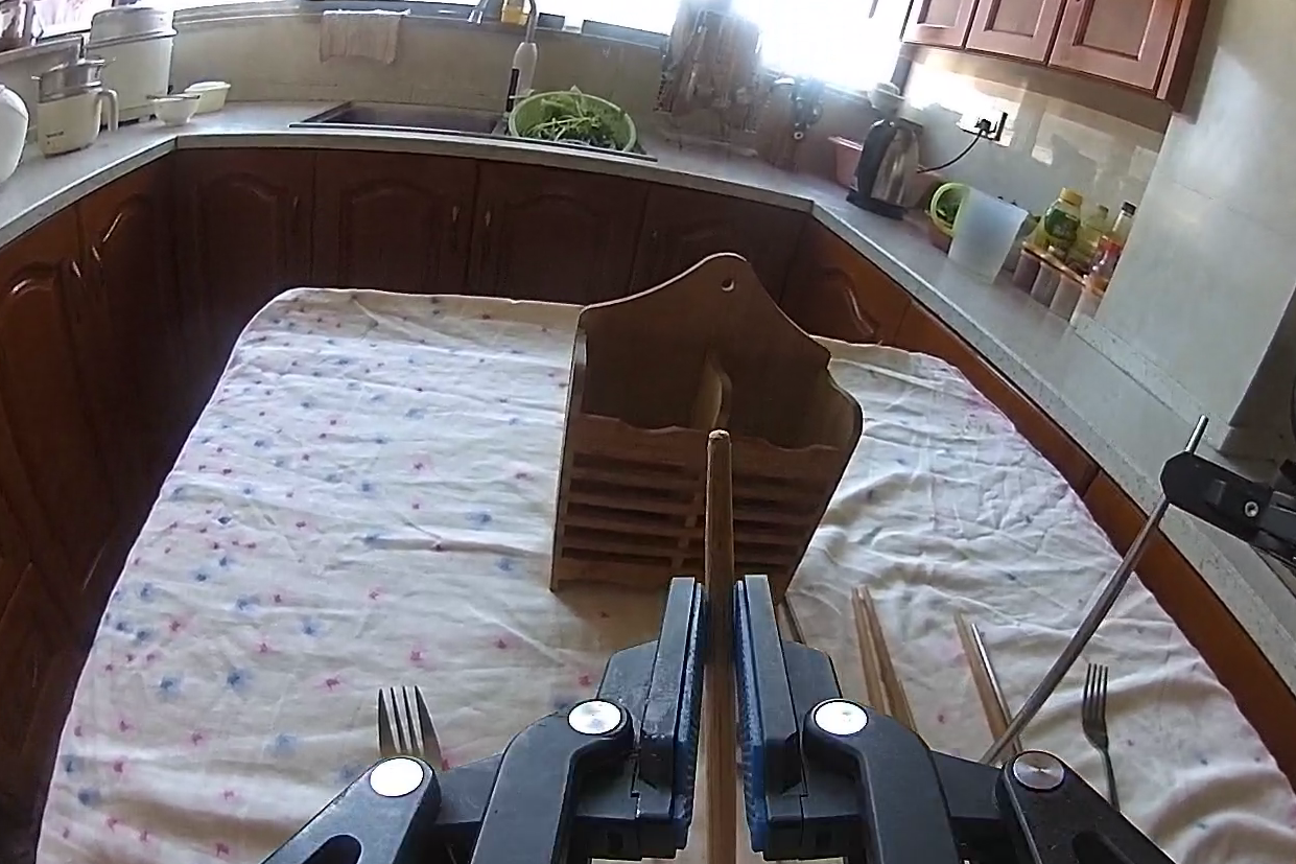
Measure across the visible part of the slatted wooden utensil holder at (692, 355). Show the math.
True size ≈ 14.5 cm
Edges: (566, 416), (857, 438)
Size in pixels = sqrt((857 - 566)^2 + (438 - 416)^2) = 292 px
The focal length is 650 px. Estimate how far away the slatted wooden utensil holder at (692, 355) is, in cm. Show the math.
Depth = focal length * true size / size in pixels = 650 * 14.5 / 292 = 32.3 cm
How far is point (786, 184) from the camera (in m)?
1.42
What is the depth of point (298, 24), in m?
1.22
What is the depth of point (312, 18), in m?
1.23
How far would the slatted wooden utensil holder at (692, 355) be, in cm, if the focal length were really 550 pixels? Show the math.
Depth = focal length * true size / size in pixels = 550 * 14.5 / 292 = 27.3 cm
